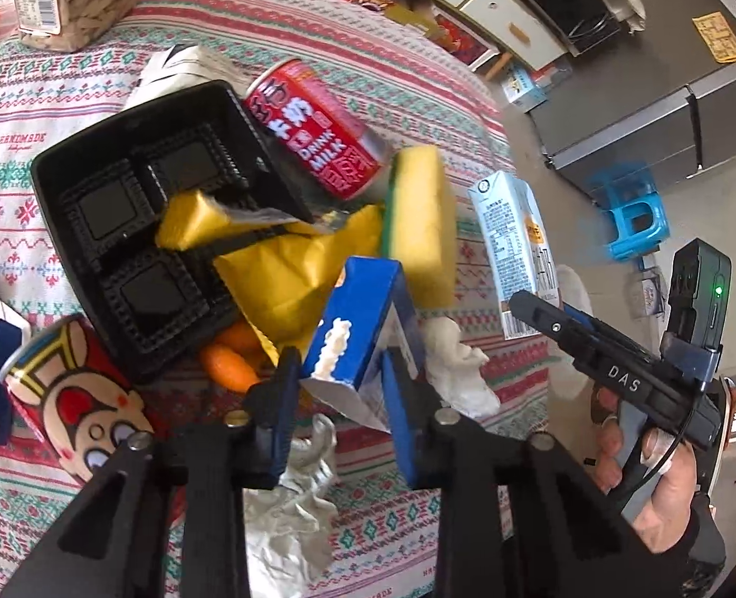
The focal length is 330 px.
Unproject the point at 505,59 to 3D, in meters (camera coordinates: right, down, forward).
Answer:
(0.585, -0.941, 0.959)

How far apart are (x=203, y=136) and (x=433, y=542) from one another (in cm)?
31.4

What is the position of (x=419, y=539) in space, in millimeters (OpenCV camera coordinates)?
(42, 178, 189)

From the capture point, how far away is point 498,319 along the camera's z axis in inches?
10.55

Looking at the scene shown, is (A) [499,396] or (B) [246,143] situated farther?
(A) [499,396]

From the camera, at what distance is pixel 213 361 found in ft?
0.404

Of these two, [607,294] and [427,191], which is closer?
[427,191]

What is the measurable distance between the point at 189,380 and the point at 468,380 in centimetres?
15.4

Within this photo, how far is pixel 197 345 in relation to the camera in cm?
11.9

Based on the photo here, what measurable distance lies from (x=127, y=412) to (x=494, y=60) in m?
1.478

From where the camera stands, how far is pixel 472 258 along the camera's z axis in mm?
262

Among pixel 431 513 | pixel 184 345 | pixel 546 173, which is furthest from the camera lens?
pixel 546 173

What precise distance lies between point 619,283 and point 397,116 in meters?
2.043

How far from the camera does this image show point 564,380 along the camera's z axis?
16.66 inches

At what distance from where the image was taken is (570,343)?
6.16 inches

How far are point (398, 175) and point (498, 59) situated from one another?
1304mm

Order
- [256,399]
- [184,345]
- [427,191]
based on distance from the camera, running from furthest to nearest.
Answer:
[427,191] > [184,345] > [256,399]

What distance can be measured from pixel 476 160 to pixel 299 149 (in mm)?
213

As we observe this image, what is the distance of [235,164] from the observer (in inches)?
5.93

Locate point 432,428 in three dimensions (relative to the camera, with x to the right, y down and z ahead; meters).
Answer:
(0.016, 0.032, 0.075)

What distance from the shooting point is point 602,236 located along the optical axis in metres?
1.513

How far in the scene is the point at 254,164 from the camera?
150 millimetres

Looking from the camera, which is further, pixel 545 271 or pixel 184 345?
pixel 545 271
